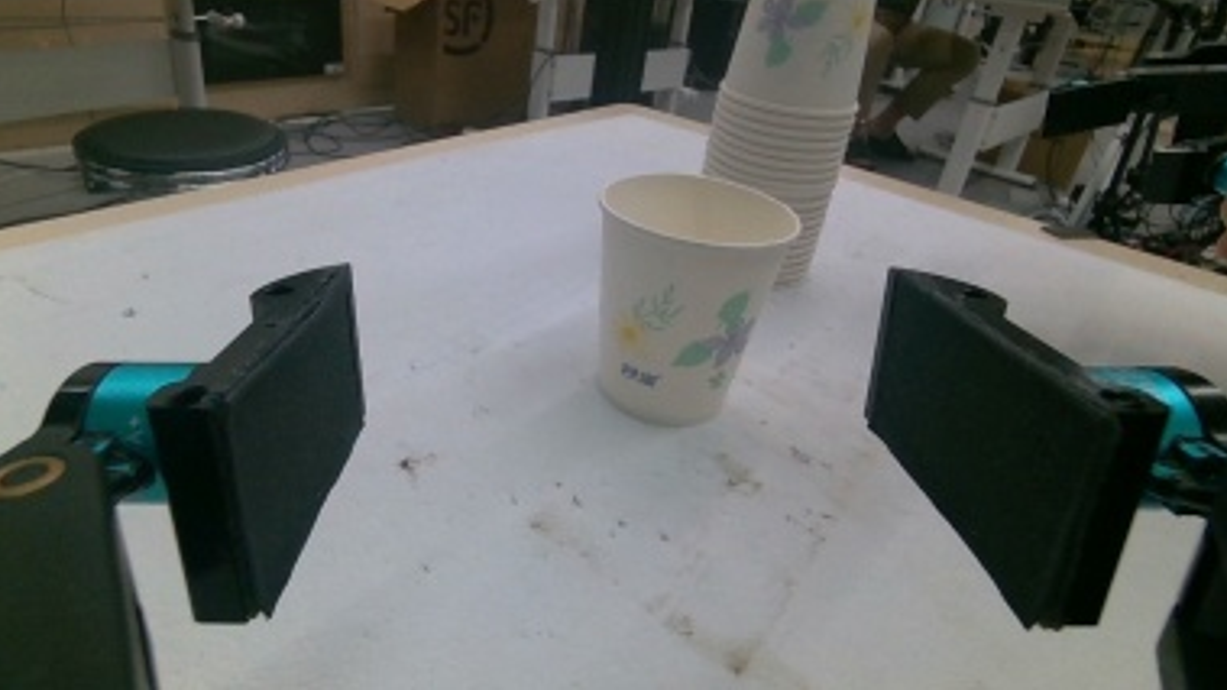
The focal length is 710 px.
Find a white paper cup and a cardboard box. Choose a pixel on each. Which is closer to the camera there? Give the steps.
White paper cup: at (798, 53), depth ~ 33.5 cm
Cardboard box: at (464, 17), depth ~ 255.2 cm
Compare the depths: 33.5 < 255.2
Closer to the camera: white paper cup
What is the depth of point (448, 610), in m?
0.193
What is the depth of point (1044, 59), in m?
2.704
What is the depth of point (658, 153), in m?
0.612
